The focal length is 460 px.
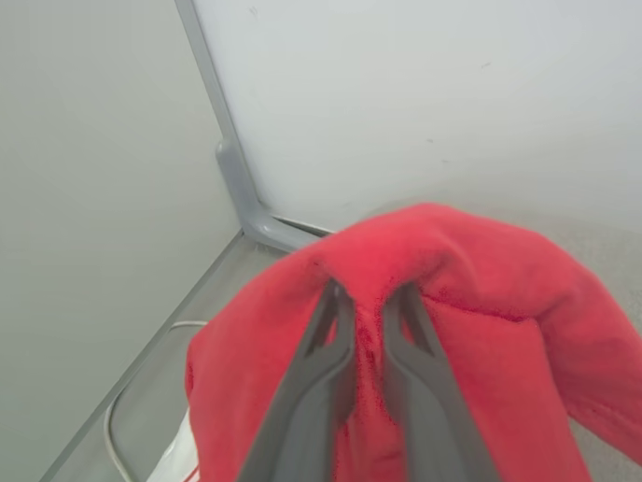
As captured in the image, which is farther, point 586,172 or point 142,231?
point 142,231

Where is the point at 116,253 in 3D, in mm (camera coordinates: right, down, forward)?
(-272, 17, 649)

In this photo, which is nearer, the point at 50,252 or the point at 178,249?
the point at 50,252

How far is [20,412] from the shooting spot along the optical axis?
596 millimetres

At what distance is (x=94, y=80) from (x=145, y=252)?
24.2cm

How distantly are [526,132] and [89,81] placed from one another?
0.503 m

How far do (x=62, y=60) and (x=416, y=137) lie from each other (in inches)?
16.49

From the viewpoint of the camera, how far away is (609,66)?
0.424 meters

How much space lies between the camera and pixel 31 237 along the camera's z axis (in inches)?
21.54

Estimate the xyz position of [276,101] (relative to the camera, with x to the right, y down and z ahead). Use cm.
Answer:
(-6.9, -22.2, 74.8)

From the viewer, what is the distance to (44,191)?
54.4 cm

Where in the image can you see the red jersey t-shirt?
(501, 372)

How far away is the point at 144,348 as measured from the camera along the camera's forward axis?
2.434ft

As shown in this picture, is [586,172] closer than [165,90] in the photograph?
Yes

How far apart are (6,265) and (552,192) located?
0.644 m

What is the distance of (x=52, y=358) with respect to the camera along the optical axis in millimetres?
619

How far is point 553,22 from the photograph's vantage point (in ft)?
1.409

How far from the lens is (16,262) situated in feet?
1.781

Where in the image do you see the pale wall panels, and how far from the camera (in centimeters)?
(537, 71), 47.1 centimeters
